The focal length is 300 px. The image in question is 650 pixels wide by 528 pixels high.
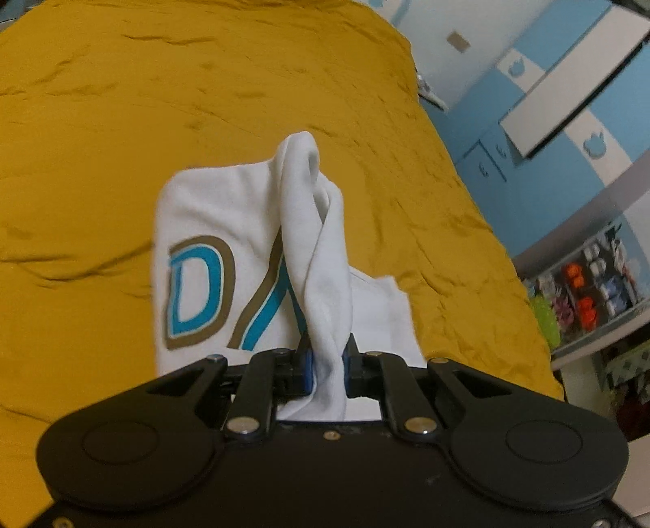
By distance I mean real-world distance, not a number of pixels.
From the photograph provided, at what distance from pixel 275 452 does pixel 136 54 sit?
0.721m

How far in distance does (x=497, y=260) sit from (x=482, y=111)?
1.481 meters

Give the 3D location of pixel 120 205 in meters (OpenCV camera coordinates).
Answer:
(-0.236, -0.067, 0.272)

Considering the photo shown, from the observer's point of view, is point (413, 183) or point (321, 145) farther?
point (413, 183)

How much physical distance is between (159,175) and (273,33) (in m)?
0.775

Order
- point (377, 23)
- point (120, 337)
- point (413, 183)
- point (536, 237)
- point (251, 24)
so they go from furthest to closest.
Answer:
point (536, 237), point (377, 23), point (251, 24), point (413, 183), point (120, 337)

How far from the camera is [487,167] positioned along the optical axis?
1573 millimetres

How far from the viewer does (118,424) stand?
0.050 m

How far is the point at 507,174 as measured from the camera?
144.9 centimetres

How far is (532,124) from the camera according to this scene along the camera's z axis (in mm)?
1278

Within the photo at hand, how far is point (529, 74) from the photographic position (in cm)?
124.6

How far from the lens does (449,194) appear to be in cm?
69.4

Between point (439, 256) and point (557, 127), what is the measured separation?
1370mm

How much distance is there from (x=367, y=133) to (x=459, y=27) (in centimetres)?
143.0

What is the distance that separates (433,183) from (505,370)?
44.6cm

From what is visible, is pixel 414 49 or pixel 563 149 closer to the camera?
pixel 563 149

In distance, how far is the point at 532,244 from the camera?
132.5 cm

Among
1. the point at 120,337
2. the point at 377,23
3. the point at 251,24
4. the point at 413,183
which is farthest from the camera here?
the point at 377,23

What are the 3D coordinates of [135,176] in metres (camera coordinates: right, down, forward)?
(-0.237, -0.107, 0.298)

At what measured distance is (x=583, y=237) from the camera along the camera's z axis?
1.300 meters

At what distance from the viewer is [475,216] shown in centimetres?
68.7

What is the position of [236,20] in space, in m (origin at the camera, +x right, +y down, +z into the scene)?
(-0.316, -0.801, 0.712)

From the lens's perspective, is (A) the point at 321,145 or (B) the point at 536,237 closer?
(A) the point at 321,145
